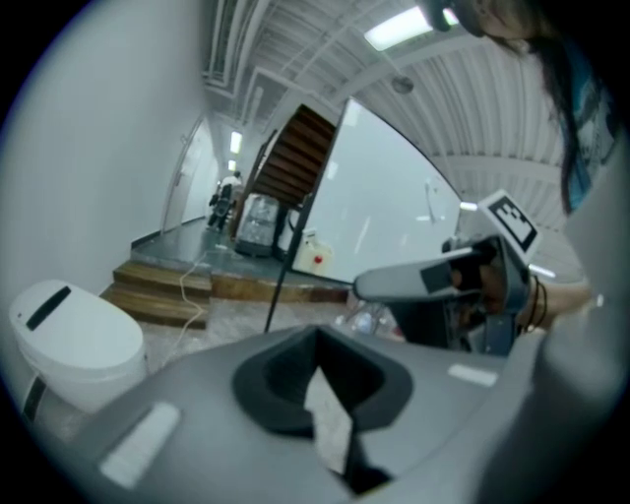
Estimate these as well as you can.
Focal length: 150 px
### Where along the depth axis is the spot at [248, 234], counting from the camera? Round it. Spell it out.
two hundred forty-four centimetres

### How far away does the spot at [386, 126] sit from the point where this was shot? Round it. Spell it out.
sixty-one centimetres

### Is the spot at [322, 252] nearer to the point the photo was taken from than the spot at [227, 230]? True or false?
true

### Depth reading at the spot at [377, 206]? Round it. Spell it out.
sixty-nine centimetres

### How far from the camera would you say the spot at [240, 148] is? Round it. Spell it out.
three hundred eleven centimetres

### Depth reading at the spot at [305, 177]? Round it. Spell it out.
two hundred ninety centimetres

